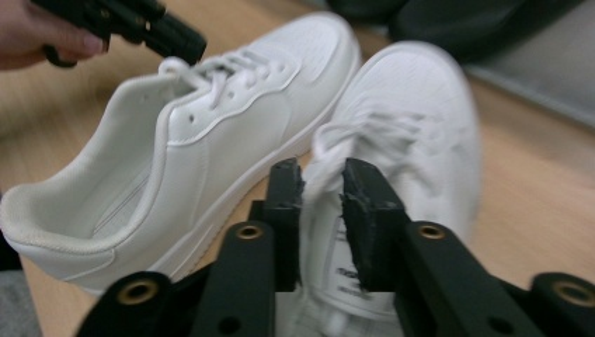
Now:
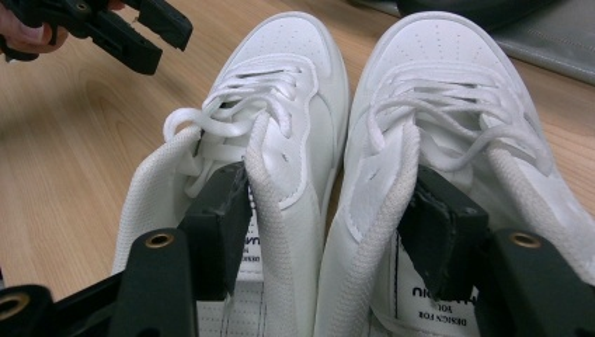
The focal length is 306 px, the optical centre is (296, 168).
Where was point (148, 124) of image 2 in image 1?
hidden
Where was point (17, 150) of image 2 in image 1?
[29, 148]
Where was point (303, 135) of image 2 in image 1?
moved
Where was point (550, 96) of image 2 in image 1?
[516, 122]
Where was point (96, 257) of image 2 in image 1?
hidden
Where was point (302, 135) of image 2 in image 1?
moved
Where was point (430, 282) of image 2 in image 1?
on the gripper
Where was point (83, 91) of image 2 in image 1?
[92, 94]
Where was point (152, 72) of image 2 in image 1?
hidden
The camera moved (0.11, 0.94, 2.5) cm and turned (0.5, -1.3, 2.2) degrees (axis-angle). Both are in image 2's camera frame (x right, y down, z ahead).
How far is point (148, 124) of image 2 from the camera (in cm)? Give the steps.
Same point in image 1: hidden, so can't triangulate
Estimated depth ~ 27.2 cm
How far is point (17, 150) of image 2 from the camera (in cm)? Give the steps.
Same point in image 1: (29, 148)
Lens distortion: small
Corrected for the turn = (29, 148) rotated by (-0.5, 1.3, -2.2) degrees = (41, 161)
Shift in x = 41 - 17 = 24 px
Pixels from centre = 41 - 296 = -255 px
Depth = (focal length * move right - pixels from centre * move ahead) / shift = (306 * 0.11 - (-255) * 2.5) / 24 = (33.66 - (-637.5)) / 24 = 671.16 / 24 = 28.0 cm
